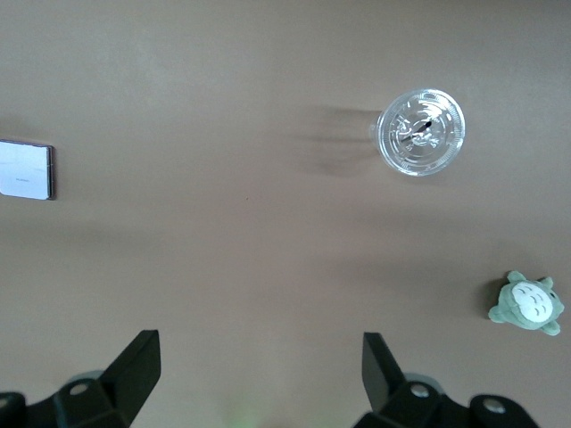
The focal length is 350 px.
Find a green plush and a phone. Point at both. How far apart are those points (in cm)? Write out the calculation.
Green plush: at (528, 302), depth ≈ 53.0 cm
Phone: at (25, 169), depth ≈ 52.8 cm
Difference across the image ≈ 80.6 cm
Depth difference = 53.0 - 52.8 = 0.2 cm
Straight-line distance = √(difference across the image² + depth difference²) = √(80.6² + 0.2²) = 80.6 cm
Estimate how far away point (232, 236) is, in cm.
57.2
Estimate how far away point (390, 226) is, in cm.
56.6
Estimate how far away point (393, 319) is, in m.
0.609
